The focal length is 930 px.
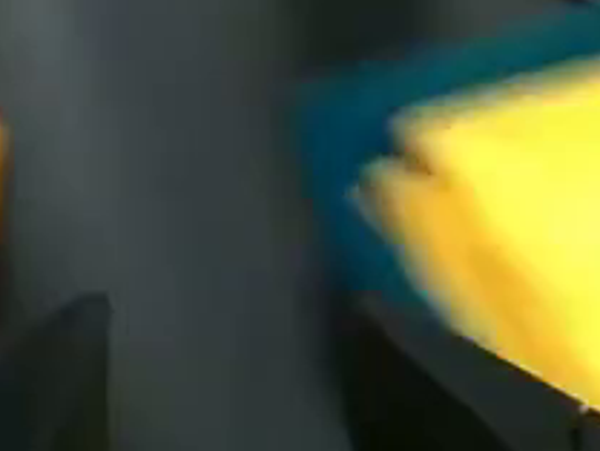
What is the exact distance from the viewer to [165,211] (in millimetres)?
367

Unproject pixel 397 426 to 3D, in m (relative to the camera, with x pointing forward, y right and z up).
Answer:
(0.090, 0.008, -0.018)

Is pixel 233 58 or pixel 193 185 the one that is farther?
pixel 233 58

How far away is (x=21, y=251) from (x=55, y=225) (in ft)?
0.059

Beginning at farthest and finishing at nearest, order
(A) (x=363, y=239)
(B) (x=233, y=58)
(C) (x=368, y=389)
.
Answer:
(B) (x=233, y=58), (A) (x=363, y=239), (C) (x=368, y=389)

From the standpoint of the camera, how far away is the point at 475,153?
0.332 metres

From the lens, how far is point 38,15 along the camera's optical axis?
1.529 ft

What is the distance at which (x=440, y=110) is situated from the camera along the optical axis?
13.56 inches

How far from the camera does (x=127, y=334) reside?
0.326m

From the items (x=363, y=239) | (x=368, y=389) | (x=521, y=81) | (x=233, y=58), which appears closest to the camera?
(x=368, y=389)

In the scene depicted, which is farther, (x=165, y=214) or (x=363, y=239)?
(x=165, y=214)

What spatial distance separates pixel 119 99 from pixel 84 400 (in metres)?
0.351

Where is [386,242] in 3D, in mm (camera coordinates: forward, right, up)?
(283, 24, -5)

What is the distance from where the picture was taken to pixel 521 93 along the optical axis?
0.353 m

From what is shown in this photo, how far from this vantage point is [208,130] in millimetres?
401

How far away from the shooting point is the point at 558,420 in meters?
0.078

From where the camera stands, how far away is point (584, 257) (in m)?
0.311

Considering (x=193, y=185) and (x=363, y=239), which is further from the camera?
(x=193, y=185)

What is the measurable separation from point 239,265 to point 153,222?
41mm

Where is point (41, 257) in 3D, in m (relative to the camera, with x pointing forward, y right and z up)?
(0.351, -0.100, -0.013)

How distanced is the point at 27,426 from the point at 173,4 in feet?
1.385

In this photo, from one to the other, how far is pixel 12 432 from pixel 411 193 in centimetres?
27.4

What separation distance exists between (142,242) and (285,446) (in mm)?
102
